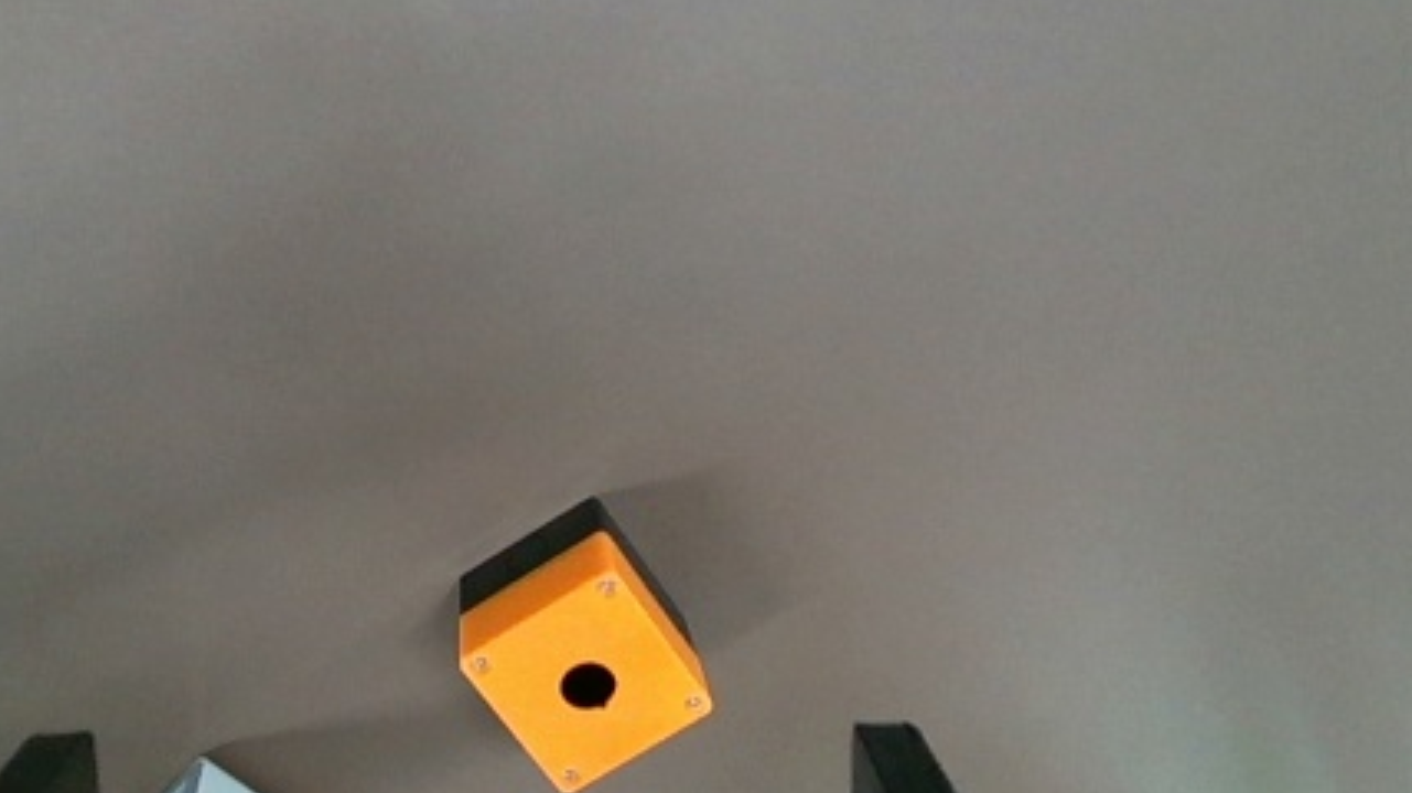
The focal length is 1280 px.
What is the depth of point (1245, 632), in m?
0.59
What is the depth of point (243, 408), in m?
0.52
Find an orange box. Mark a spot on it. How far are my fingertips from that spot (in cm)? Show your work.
Where the fingertips would meet: pixel (475, 748), depth ~ 16.4 cm
Orange box: pixel (570, 639), depth ~ 49.4 cm
Forward = object depth - fingertip depth = 49.4 - 16.4 = 33.0 cm
Right of the fingertips ~ 1.5 cm
Down from the fingertips ~ 7.8 cm
Total distance = sqrt(forward**2 + right**2 + down**2) = sqrt(33.0**2 + 1.5**2 + 7.8**2) = 33.9 cm
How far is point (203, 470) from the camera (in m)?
0.53
